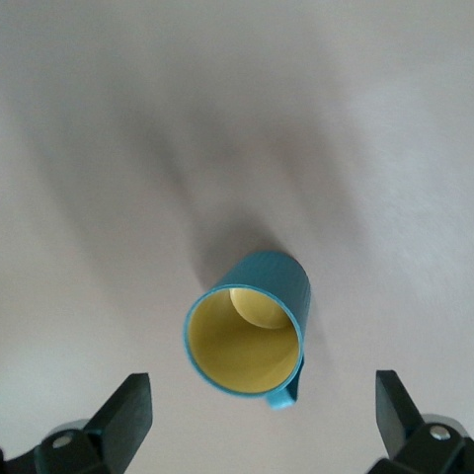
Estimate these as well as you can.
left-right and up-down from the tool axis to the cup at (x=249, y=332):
left: 0.8 inches, down: 1.5 inches
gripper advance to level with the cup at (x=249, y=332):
6.3 inches
